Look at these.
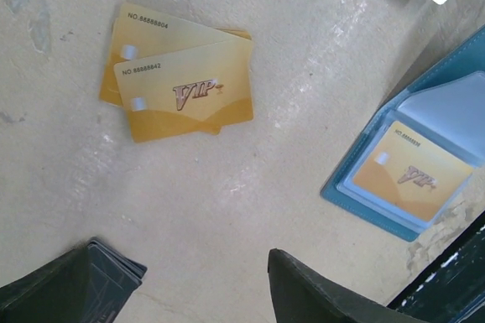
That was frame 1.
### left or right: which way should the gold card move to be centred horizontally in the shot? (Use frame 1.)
left

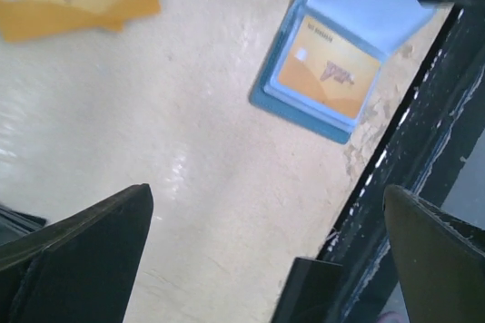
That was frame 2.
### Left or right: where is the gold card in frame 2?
right

